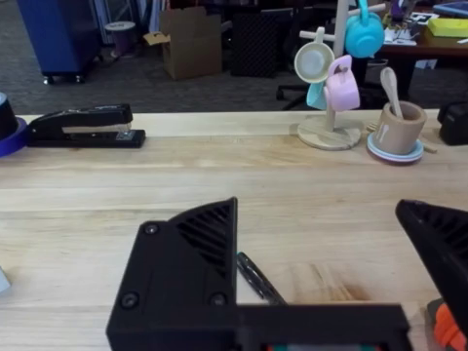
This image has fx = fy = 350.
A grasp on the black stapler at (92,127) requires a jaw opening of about 6.0 centimetres.
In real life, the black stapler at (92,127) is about 15.8 centimetres long.
